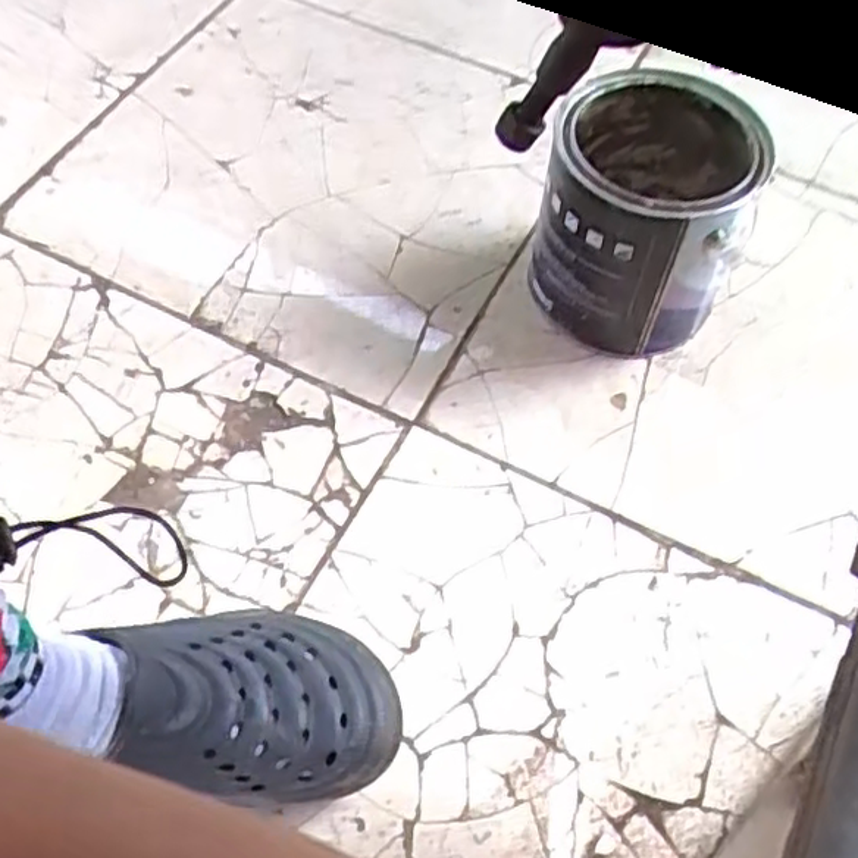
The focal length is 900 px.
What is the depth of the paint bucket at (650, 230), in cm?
67.7
